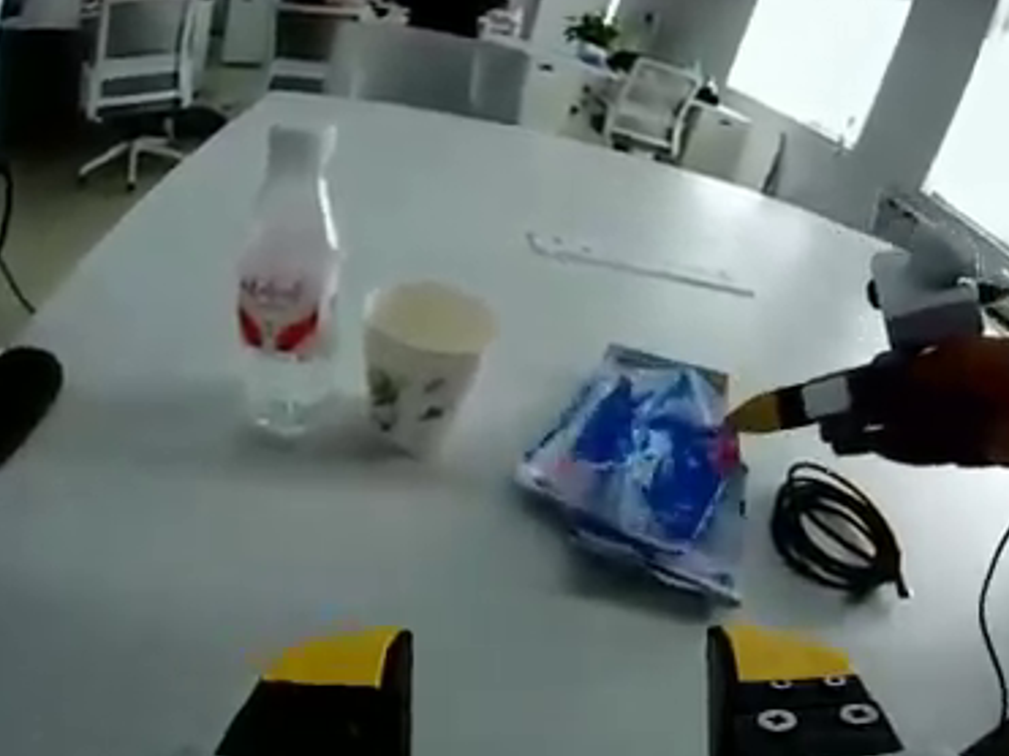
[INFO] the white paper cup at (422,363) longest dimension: 9.1 centimeters
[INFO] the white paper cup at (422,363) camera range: 28.0 centimeters
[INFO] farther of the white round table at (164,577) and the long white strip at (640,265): The long white strip
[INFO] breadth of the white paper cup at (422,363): 6.0 centimeters
